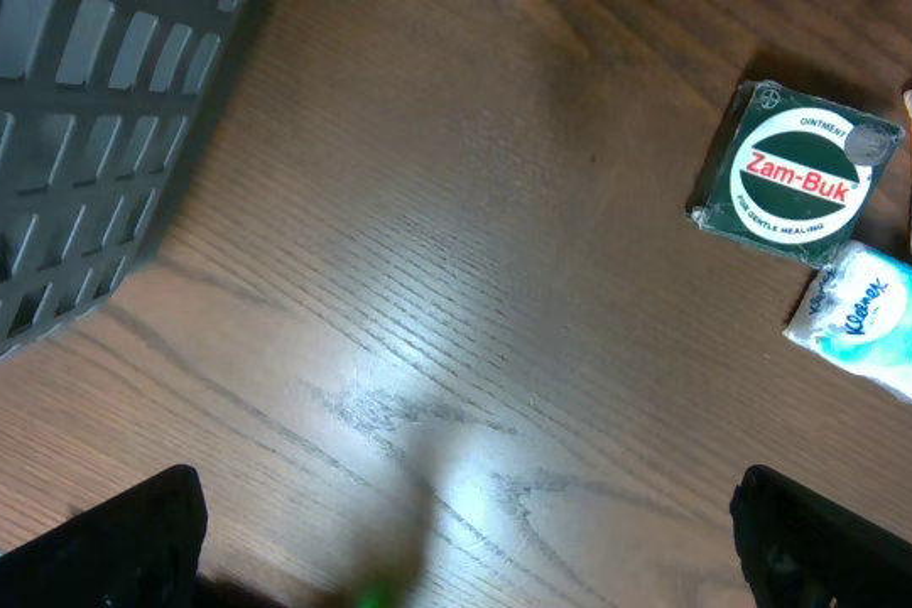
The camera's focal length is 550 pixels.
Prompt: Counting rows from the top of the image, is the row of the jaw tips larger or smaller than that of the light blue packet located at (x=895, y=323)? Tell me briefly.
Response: The row number is larger for the jaw tips.

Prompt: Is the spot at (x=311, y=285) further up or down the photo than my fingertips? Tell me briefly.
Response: In the photo, the spot at (x=311, y=285) appears further up.

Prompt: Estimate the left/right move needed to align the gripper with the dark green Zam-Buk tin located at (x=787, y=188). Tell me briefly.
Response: Roughly 14 cm to the right.

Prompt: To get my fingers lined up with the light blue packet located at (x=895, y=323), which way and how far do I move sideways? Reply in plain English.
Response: Roughly 19 cm to the right for the light blue packet located at (x=895, y=323).

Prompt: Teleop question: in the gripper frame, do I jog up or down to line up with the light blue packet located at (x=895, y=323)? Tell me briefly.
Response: It's down.

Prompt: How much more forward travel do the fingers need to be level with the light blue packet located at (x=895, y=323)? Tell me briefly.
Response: Roughly 14 cm.

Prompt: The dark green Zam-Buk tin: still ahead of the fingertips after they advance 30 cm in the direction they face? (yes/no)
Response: No

